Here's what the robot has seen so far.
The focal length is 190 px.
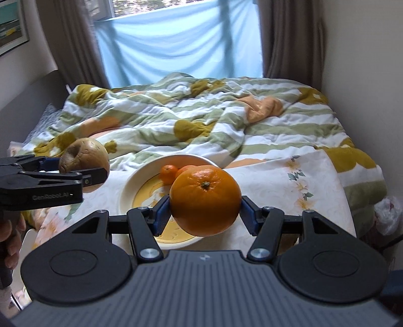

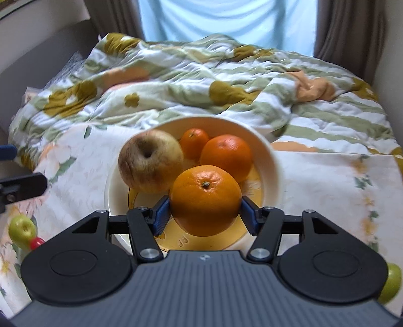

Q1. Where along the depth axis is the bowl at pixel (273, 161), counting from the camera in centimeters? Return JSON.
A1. {"value_cm": 19.3}

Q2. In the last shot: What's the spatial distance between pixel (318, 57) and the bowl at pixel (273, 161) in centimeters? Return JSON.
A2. {"value_cm": 120.7}

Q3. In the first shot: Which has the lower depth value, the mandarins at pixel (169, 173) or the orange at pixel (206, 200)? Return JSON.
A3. {"value": "orange"}

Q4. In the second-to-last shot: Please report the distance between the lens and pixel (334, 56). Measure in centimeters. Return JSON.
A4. {"value_cm": 79.9}

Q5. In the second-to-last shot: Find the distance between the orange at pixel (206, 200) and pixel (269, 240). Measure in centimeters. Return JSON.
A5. {"value_cm": 5.4}

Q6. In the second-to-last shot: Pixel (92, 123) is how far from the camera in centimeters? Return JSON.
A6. {"value_cm": 83.8}

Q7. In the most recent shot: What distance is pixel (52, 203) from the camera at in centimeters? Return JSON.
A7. {"value_cm": 21.7}

